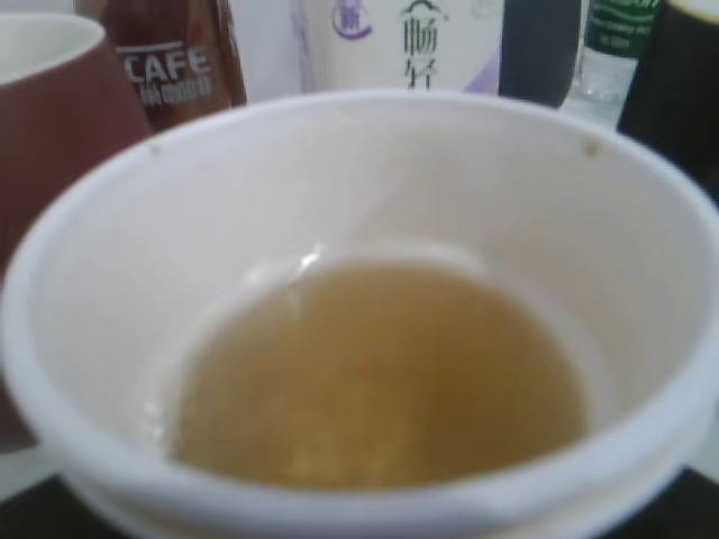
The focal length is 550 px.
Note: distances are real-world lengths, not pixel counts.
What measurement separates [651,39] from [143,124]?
122mm

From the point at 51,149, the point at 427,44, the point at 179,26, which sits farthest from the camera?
the point at 179,26

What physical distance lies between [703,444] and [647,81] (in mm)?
85

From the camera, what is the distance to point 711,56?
11.1cm

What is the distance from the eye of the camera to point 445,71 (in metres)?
0.143

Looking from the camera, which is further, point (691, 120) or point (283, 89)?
point (283, 89)

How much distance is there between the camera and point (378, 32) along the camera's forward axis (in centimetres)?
13.4

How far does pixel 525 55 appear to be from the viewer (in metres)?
0.233

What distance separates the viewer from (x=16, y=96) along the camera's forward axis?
9.8cm

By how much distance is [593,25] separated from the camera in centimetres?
29.2

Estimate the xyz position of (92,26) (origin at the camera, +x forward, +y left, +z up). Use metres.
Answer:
(0.131, 0.063, 0.053)

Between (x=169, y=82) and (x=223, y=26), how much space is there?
0.091ft

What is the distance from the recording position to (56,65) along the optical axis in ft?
0.343

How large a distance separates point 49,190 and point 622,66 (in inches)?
11.14

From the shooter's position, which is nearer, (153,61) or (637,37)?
(153,61)

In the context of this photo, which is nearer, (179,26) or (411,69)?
(411,69)

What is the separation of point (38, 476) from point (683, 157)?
159 mm

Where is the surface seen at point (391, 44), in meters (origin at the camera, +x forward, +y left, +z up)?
(0.136, -0.008, 0.051)

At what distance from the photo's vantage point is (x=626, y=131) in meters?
0.142

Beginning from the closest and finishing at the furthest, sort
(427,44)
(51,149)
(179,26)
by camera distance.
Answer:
(51,149), (427,44), (179,26)

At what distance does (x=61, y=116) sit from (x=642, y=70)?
5.12 inches

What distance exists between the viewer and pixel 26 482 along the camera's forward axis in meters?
0.124

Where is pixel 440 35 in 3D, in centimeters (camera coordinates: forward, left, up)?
(13.7, -2.0, 5.3)
